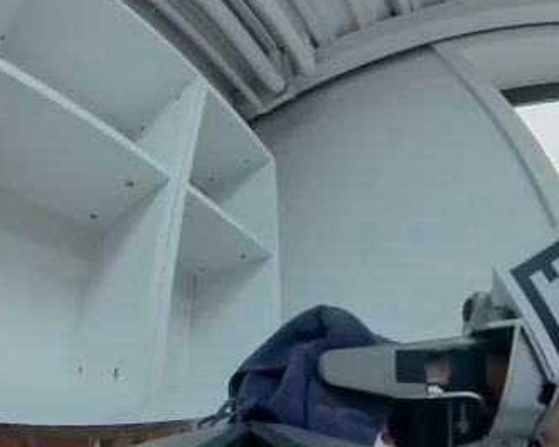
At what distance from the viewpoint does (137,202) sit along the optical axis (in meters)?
0.384

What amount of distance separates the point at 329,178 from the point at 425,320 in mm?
647

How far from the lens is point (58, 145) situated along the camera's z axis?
273 mm

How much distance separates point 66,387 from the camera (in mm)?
275

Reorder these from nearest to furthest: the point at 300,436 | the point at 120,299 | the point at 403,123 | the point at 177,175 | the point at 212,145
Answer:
1. the point at 300,436
2. the point at 120,299
3. the point at 177,175
4. the point at 212,145
5. the point at 403,123

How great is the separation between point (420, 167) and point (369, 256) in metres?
0.388

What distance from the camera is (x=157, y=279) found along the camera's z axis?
0.275 meters

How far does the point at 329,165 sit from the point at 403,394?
1.055m

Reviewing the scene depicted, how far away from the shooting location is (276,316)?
498 mm

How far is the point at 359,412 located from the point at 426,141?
105.2 cm

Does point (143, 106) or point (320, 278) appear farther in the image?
point (320, 278)

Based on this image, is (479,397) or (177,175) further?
(177,175)

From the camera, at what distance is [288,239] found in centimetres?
101.0

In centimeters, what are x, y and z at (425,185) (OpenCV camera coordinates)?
(49.7, -14.9, 85.8)

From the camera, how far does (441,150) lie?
0.896 m

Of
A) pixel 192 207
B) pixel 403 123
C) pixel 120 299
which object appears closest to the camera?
pixel 120 299

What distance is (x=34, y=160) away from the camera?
0.915ft

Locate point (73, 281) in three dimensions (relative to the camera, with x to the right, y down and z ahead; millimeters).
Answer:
(-371, 83, 366)

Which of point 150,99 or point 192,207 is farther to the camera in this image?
point 150,99

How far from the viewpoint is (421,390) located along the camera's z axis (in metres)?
0.112

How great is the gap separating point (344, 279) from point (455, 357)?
2.372ft

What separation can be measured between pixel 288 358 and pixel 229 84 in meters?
1.437

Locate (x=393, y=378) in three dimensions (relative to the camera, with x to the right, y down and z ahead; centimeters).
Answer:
(6.9, 8.5, 12.3)
